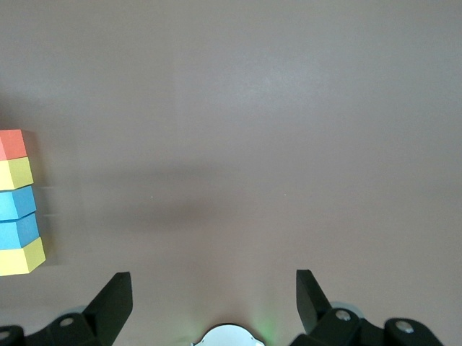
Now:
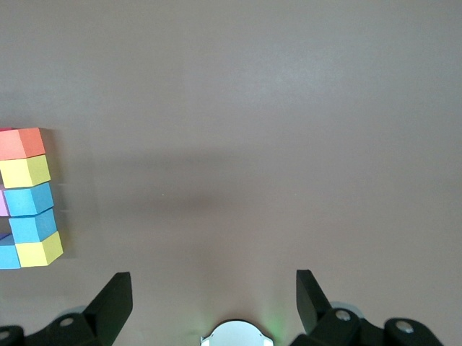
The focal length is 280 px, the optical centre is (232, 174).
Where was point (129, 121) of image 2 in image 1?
[117, 122]
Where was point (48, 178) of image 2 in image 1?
[31, 181]
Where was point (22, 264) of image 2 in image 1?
[1, 273]
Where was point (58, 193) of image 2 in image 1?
[40, 197]
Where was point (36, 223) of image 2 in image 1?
[17, 229]
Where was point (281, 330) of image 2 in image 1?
[273, 333]
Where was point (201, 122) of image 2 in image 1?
[191, 124]
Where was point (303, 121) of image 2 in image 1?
[292, 122]
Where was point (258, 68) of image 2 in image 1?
[247, 70]
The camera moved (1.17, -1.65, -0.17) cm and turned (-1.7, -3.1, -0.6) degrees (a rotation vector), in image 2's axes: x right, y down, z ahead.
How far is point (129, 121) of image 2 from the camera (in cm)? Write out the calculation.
Match in image 1: (117, 122)
Lens distortion: small
With the camera's turn undone = (117, 122) rotated by (1.7, 3.1, 0.6) degrees = (134, 113)
Parallax in y = 113 - 121 = -8 px, too small to triangulate
Estimated depth ≈ 61.7 cm
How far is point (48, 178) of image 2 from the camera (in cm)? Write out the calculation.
Match in image 1: (31, 181)
Lens distortion: small
With the camera's turn undone = (31, 181) rotated by (1.7, 3.1, 0.6) degrees = (53, 171)
Parallax in y = 171 - 178 = -7 px, too small to triangulate
Estimated depth ≈ 65.1 cm
